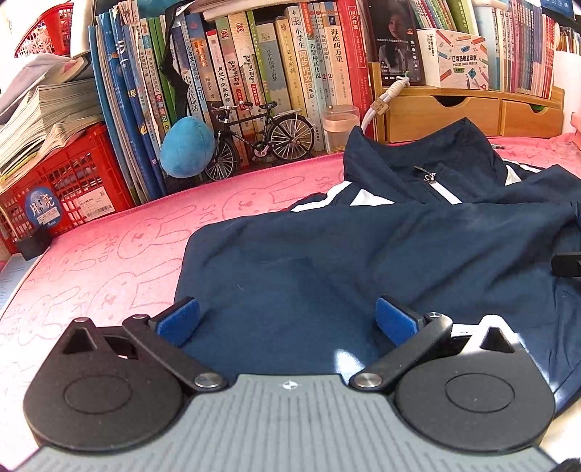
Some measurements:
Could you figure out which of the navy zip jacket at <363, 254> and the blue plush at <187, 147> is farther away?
The blue plush is further.
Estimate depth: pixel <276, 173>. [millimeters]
Maybe 343 mm.
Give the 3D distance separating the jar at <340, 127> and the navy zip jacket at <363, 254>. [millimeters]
roughly 227 mm
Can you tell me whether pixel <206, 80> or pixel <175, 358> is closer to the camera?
Should be pixel <175, 358>.
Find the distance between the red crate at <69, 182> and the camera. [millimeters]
I'd say 299 mm.
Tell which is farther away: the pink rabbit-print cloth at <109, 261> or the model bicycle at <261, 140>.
That's the model bicycle.
